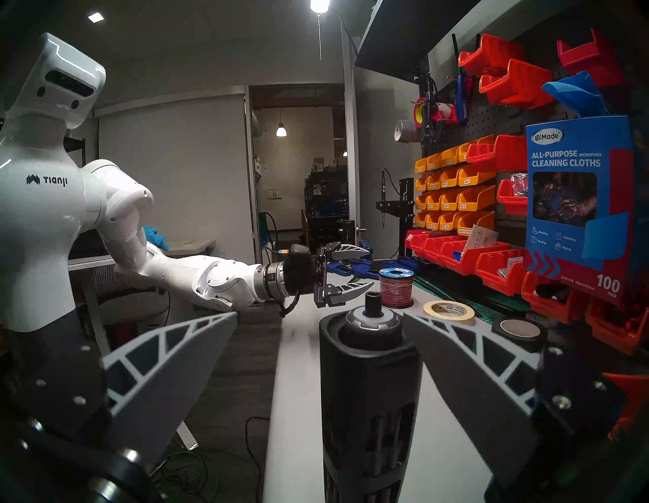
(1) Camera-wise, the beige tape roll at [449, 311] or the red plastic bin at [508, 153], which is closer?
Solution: The red plastic bin
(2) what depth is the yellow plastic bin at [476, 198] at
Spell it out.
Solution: Seventy-five centimetres
